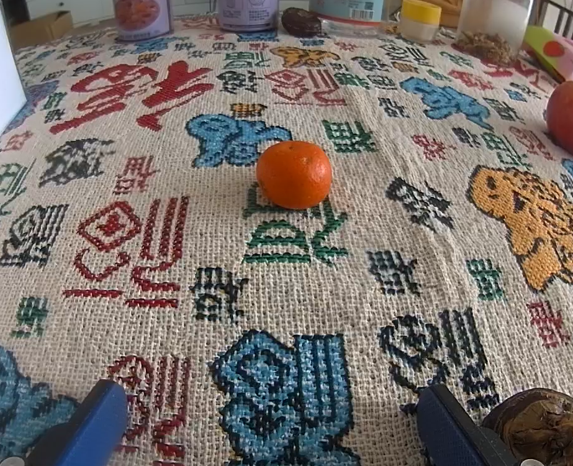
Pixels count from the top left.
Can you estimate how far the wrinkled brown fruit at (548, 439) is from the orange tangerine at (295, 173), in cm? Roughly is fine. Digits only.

13

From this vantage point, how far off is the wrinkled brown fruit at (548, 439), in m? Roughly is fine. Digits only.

0.08

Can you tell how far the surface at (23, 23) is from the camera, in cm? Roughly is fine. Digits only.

185

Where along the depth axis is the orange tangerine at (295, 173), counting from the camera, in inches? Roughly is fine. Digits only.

6

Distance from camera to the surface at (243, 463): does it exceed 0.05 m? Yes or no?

Yes.

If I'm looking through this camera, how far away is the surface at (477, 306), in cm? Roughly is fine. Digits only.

14

